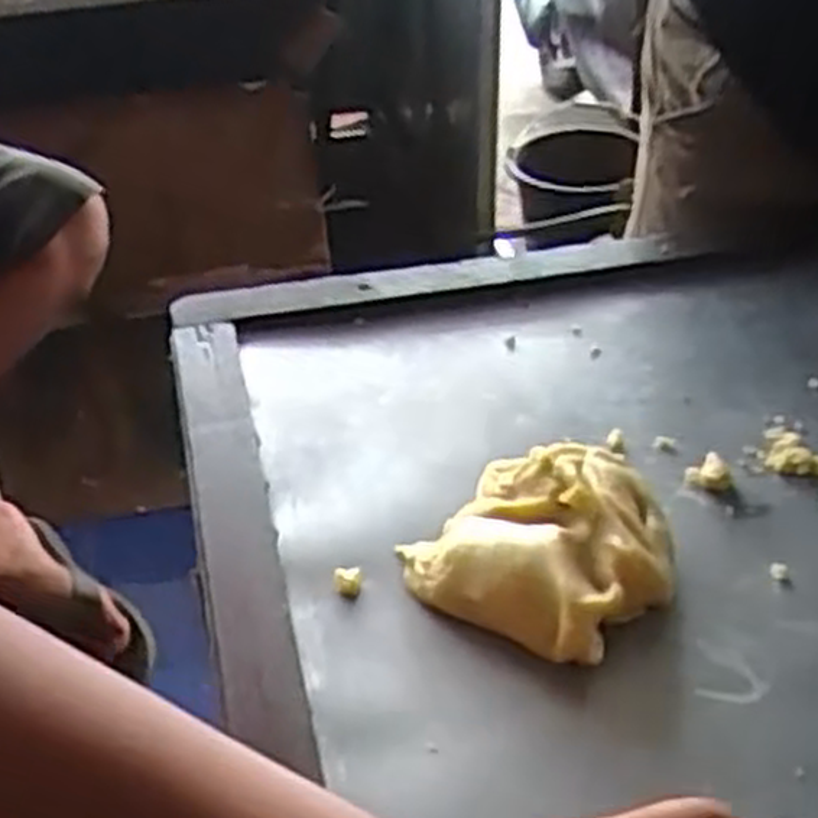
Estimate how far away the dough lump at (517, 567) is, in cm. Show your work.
Edges: (443, 613), (620, 454)
Actual size ≈ 11.6 cm
Apparent size = sqrt((620 - 443)^2 + (613 - 454)^2) = 238 px
Focal length ≈ 1150 px
Distance from the camera = focal length * actual size / apparent size = 1150 * 11.6 / 238 = 56.1 cm
